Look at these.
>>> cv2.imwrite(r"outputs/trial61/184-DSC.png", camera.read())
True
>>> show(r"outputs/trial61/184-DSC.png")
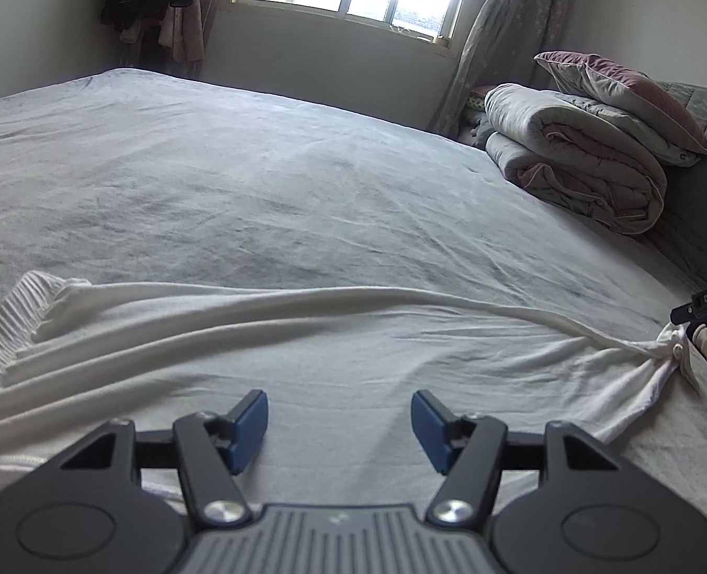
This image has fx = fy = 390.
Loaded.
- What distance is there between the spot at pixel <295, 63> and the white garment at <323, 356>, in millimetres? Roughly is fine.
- Measured point to point, the spot at pixel <295, 63> and the white garment at <323, 356> are 2376 mm apart.
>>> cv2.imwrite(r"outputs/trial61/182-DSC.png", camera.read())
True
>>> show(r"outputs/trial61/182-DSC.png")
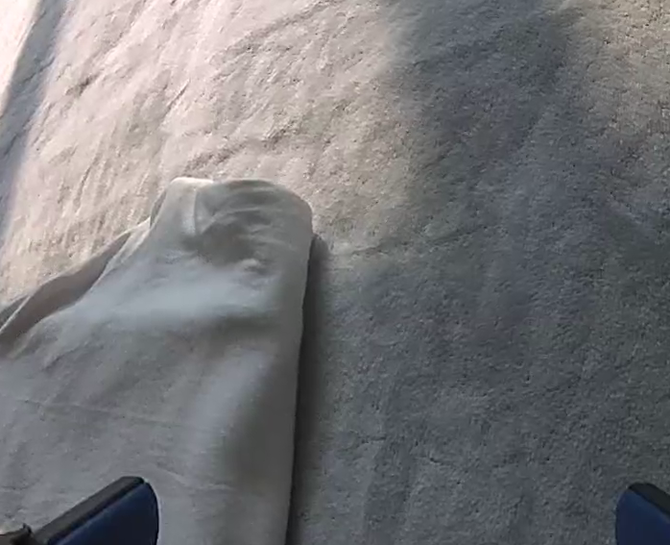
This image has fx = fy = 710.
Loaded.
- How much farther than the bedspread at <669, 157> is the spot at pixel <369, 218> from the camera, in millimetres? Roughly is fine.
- The depth gap between the bedspread at <669, 157> and the farther spot at pixel <369, 218> is 60 mm.
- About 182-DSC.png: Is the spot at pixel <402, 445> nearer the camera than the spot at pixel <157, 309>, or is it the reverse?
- Of the two, the spot at pixel <402, 445> and the spot at pixel <157, 309>, the one nearest the camera is the spot at pixel <402, 445>.
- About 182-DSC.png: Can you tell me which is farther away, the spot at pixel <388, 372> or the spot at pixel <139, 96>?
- Of the spot at pixel <388, 372> and the spot at pixel <139, 96>, the one farther from the camera is the spot at pixel <139, 96>.
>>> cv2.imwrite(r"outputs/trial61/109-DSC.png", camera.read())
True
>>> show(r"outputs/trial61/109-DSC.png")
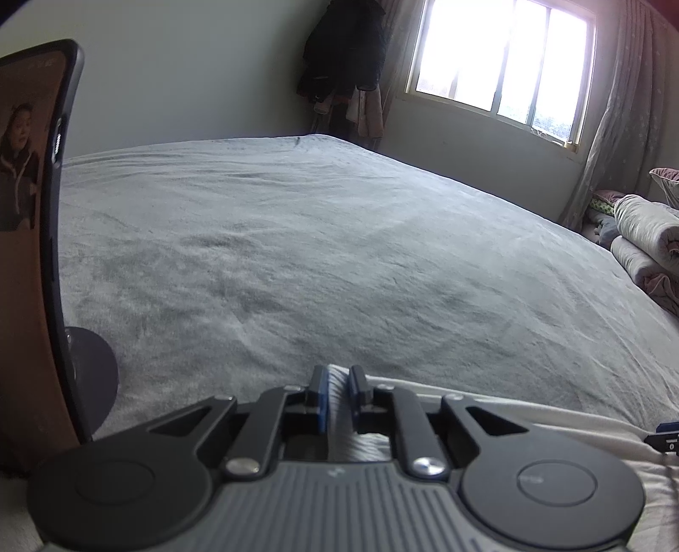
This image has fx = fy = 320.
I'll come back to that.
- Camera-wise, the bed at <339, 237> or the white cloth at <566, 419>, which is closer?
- Looking at the bed at <339, 237> and the white cloth at <566, 419>, the camera sits closer to the white cloth.
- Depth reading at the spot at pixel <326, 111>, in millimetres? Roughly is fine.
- The spot at pixel <326, 111> lies at roughly 2005 mm from the camera.
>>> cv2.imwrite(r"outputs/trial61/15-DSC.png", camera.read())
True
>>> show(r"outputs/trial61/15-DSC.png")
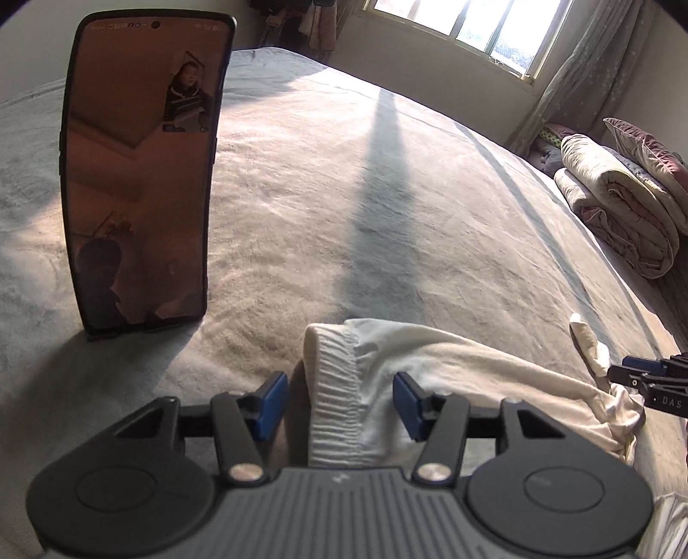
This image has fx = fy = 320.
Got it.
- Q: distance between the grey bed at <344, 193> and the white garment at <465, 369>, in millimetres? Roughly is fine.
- The segment joining the grey bed at <344, 193> and the white garment at <465, 369> has a length of 210 mm.
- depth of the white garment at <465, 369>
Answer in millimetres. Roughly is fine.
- From the look of it, the white garment at <465, 369> is 203 mm from the camera.
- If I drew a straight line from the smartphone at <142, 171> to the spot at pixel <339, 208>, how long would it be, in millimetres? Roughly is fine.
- Going straight from the smartphone at <142, 171> to the spot at pixel <339, 208> covers 199 mm.
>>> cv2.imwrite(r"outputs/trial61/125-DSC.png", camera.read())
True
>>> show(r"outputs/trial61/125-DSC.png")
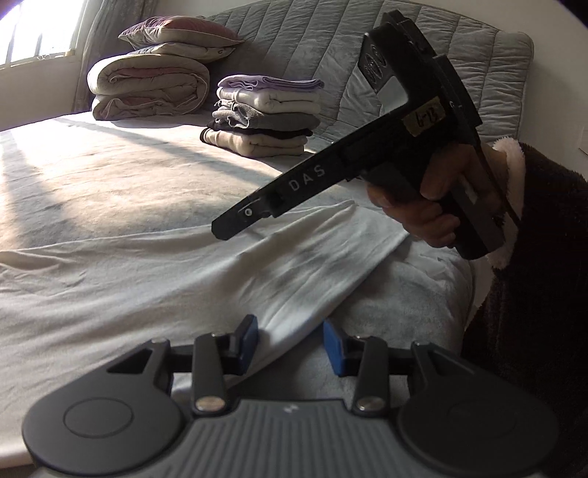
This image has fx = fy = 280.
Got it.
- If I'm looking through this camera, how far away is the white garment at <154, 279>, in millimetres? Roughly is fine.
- Measured from the camera, the white garment at <154, 279> is 168 mm away.
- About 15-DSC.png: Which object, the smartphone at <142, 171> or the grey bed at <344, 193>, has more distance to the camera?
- Of the smartphone at <142, 171> and the grey bed at <344, 193>, the more remote from the camera is the grey bed.
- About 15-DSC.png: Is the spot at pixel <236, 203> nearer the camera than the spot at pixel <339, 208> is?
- yes
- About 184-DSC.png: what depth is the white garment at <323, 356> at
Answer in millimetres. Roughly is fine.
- Seen from the camera, the white garment at <323, 356> lies at a depth of 212 mm.
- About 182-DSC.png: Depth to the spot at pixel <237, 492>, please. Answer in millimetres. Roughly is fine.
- The range from the camera to the spot at pixel <237, 492> is 193 mm.
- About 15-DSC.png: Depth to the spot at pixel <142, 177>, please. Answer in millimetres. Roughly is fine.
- From the look of it, the spot at pixel <142, 177> is 116 mm from the camera.
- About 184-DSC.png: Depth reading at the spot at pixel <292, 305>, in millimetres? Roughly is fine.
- The range from the camera to the spot at pixel <292, 305> is 238 mm.
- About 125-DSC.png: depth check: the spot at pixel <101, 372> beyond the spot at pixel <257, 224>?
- no
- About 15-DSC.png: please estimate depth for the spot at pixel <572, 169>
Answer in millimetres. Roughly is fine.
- The estimated depth of the spot at pixel <572, 169> from the camera is 964 mm.
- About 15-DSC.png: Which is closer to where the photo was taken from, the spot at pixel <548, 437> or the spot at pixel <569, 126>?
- Of the spot at pixel <548, 437> and the spot at pixel <569, 126>, the lower depth value goes to the spot at pixel <548, 437>.
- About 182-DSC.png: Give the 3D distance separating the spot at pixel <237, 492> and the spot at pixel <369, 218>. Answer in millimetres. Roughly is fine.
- Straight-line distance, the spot at pixel <237, 492> to the spot at pixel <369, 218>: 91 mm.
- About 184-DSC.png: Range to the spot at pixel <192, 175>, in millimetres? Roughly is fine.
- From the look of it, the spot at pixel <192, 175> is 396 mm from the camera.
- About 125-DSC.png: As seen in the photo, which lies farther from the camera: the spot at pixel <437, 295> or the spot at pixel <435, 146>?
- Depth comparison of the spot at pixel <437, 295> and the spot at pixel <435, 146>: the farther is the spot at pixel <437, 295>.
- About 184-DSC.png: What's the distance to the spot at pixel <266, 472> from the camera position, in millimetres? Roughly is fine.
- Measured from the camera, the spot at pixel <266, 472> is 141 mm away.
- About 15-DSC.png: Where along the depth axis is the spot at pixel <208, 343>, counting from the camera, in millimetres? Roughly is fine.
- The z-distance from the camera to the spot at pixel <208, 343> is 163 mm.
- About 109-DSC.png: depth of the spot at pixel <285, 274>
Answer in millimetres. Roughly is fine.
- The camera sees the spot at pixel <285, 274> at a depth of 252 mm.
